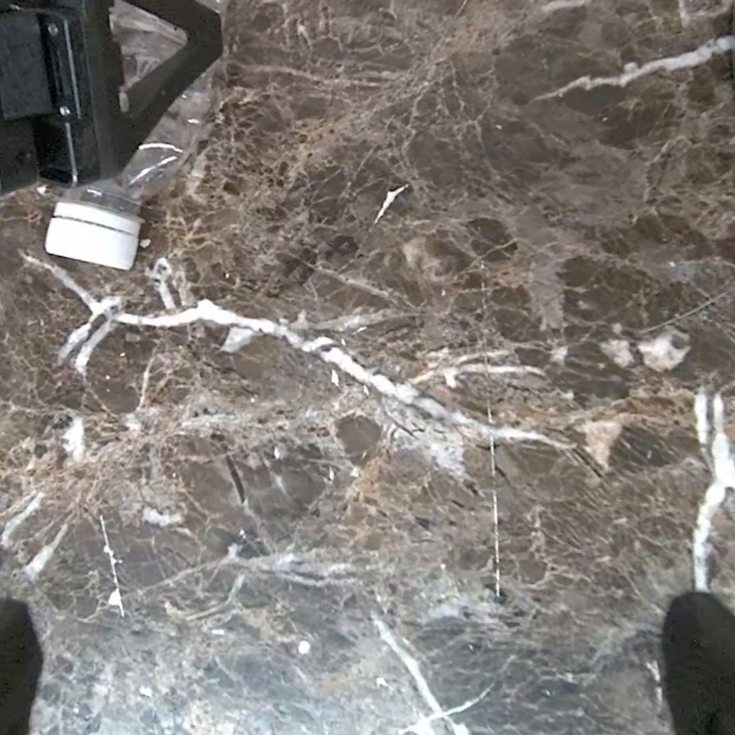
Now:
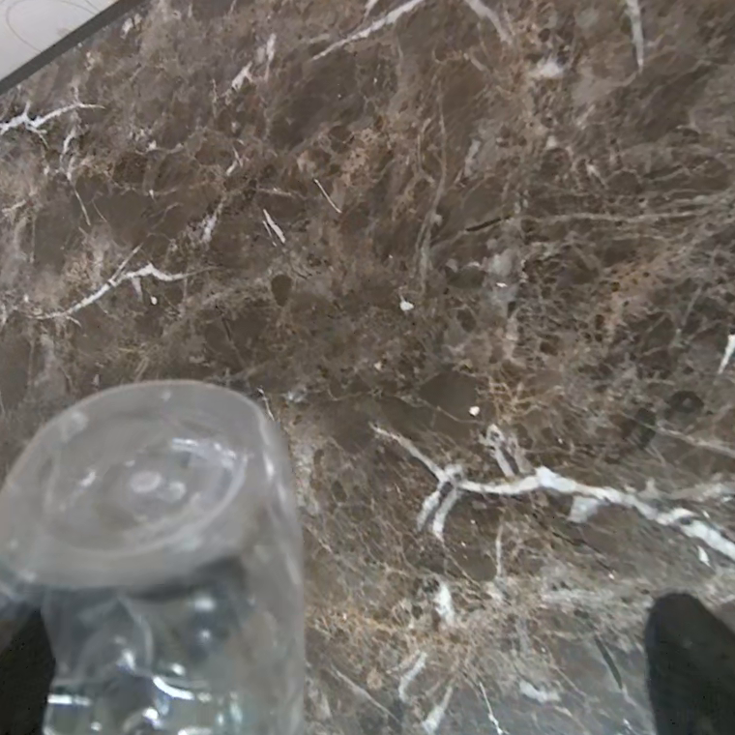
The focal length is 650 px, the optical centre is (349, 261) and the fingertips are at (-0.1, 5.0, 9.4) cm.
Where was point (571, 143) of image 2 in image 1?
[287, 1]
